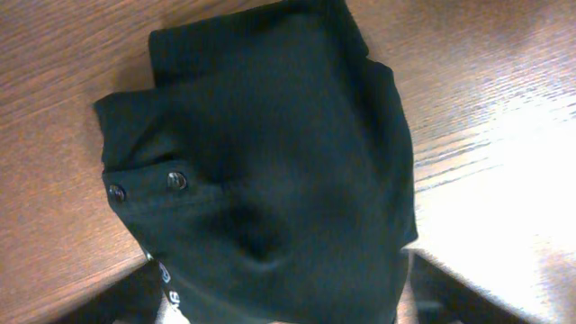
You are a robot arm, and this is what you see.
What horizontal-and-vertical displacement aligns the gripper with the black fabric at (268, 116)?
Left: 1.2 centimeters, up: 1.6 centimeters
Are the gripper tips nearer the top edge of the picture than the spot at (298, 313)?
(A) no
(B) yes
B
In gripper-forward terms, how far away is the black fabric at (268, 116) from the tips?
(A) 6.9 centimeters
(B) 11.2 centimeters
B
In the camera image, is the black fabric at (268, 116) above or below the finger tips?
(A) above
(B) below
A
